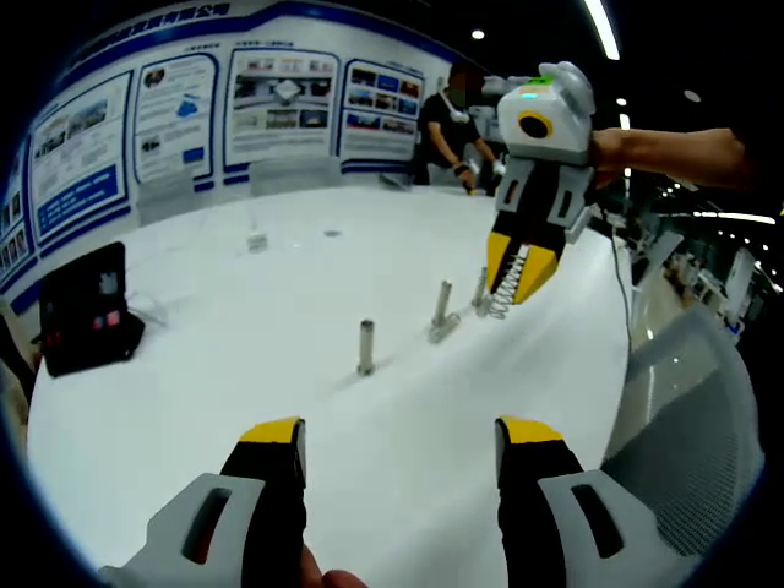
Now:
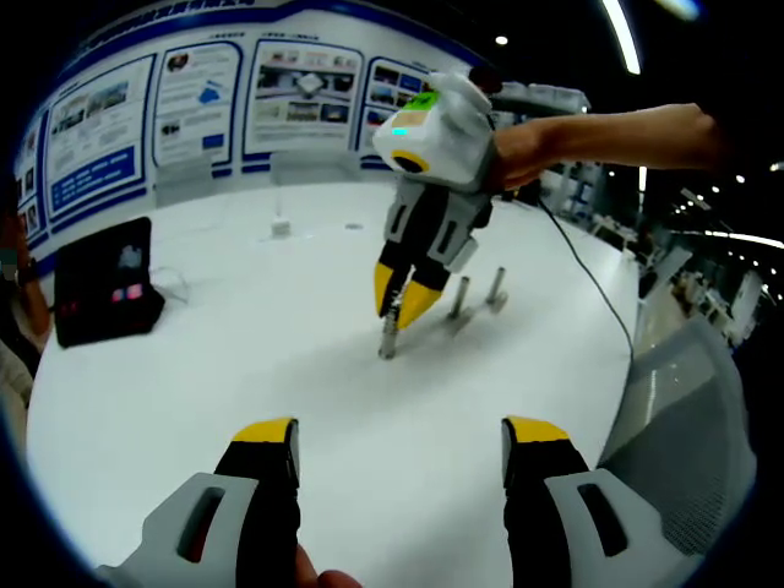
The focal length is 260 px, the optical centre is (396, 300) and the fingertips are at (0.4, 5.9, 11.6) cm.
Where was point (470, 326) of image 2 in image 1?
[457, 331]
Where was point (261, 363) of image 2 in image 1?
[240, 384]
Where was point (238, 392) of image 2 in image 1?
[218, 414]
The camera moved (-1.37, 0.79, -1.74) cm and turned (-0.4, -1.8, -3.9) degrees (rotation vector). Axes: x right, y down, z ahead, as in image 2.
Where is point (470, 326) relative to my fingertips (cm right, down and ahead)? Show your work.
Match in image 1: (457, 331)
Lens distortion: small
With the camera's turn undone = (457, 331) rotated by (0.4, 1.8, 3.9) degrees = (463, 334)
Parallax in y = 334 − 326 = 8 px, too small to triangulate
Estimated depth ≈ 32.2 cm
Right of the camera ≈ 9.5 cm
Down from the camera ≈ 3.3 cm
From the fingertips = (right, down, depth) − fingertips = (9.5, 3.3, 32.2) − (0.4, 5.9, 11.6) = (9.1, -2.6, 20.6) cm
Between the fingers? no
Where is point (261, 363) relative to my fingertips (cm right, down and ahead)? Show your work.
Match in image 1: (240, 384)
Lens distortion: too large to triangulate
Estimated depth ≈ 22.2 cm
Right of the camera ≈ -13.0 cm
Down from the camera ≈ 6.1 cm
From the fingertips = (right, down, depth) − fingertips = (-13.0, 6.1, 22.2) − (0.4, 5.9, 11.6) = (-13.4, 0.2, 10.6) cm
Between the fingers? no
